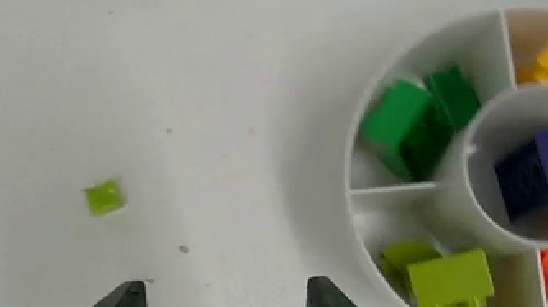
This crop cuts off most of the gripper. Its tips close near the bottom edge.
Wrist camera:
Counting only the direction the gripper points, the small green brick near (105,197) is ahead of the jaw tips by 16.6 cm.
The left/right displacement of the small green brick near (105,197) relative to the tool tip is 7.7 cm to the left.
